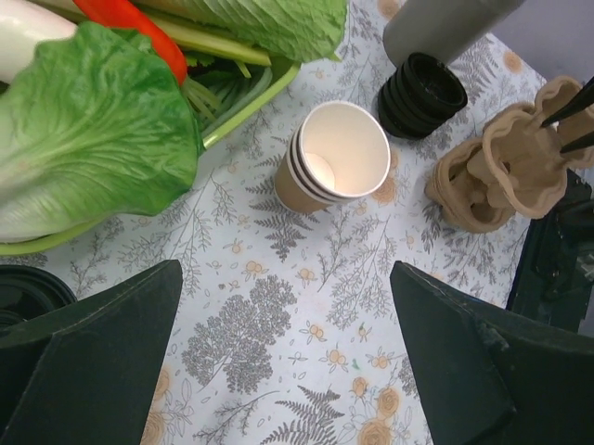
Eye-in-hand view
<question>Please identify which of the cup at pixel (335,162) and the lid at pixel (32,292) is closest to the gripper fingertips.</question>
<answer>lid</answer>
